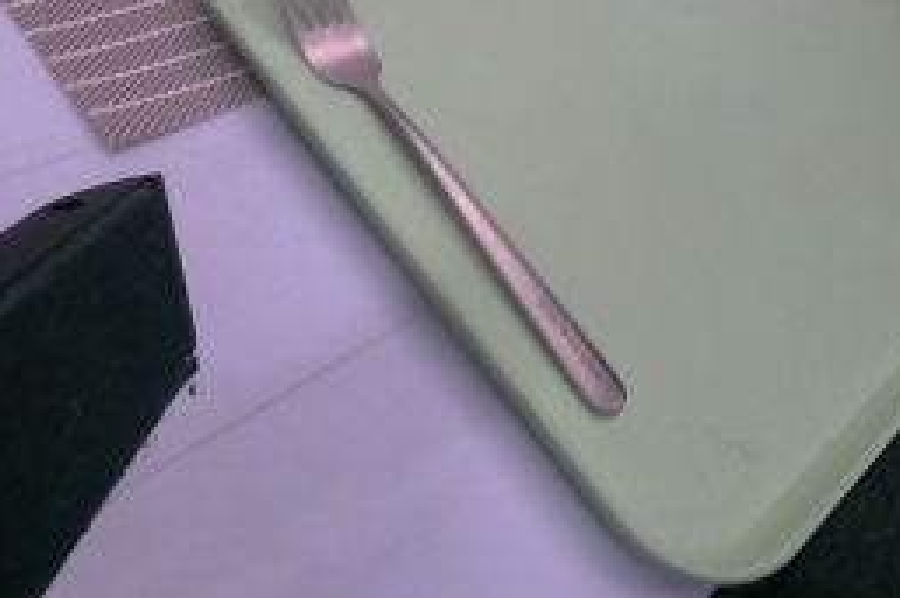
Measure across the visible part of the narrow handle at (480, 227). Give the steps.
Physical size ≈ 12.8 cm
Opposite edges: (376, 89), (618, 410)
Apparent size = √((618 − 376)² + (410 − 89)²) = 402 px
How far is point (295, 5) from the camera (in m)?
0.26
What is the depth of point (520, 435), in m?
0.21
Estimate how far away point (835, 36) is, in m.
0.35
